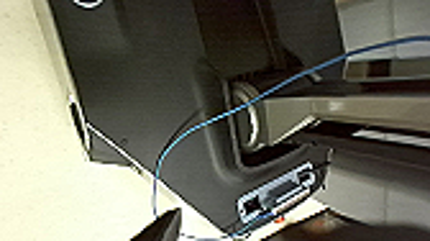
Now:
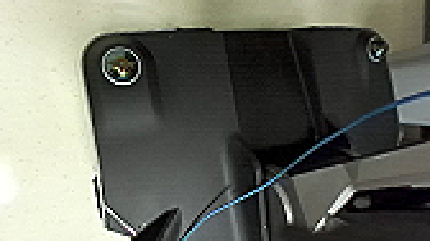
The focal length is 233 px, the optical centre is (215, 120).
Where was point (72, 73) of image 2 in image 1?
[27, 18]
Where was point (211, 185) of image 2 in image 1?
[184, 104]
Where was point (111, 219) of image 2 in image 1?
[93, 135]
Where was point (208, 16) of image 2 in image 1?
out of view
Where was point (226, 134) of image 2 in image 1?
[194, 58]
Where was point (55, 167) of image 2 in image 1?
[22, 118]
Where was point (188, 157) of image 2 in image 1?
[160, 79]
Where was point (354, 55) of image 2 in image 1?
out of view
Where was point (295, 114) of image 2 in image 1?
[256, 45]
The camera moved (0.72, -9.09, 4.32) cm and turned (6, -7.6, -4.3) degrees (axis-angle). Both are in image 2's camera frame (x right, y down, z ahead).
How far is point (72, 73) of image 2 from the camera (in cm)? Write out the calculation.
In image 1: (27, 18)
Lens distortion: small
With the camera's turn undone = (27, 18) rotated by (-6, 7.6, 4.3) degrees = (85, 42)
Disparity in y = 42 - 73 = -31 px
Pixels from centre = 42 - 120 = -78 px
Depth = (focal length * move down - pixels from centre * move ahead) / disparity = (233 * (-9.09) - (-78) * 4.32) / (-31) = (-2117.97 - (-336.96)) / (-31) = -1781.01 / (-31) = 57.5 cm
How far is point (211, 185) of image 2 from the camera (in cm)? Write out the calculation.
In image 1: (184, 104)
Lens distortion: small
With the camera's turn undone = (184, 104) rotated by (-6, 7.6, 4.3) degrees = (215, 127)
Disparity in y = 127 - 185 = -58 px
Pixels from centre = 127 - 120 = 7 px
Depth = (focal length * move down - pixels from centre * move ahead) / disparity = (233 * (-9.09) - 7 * 4.32) / (-58) = (-2117.97 - 30.24) / (-58) = -2148.21 / (-58) = 37.0 cm
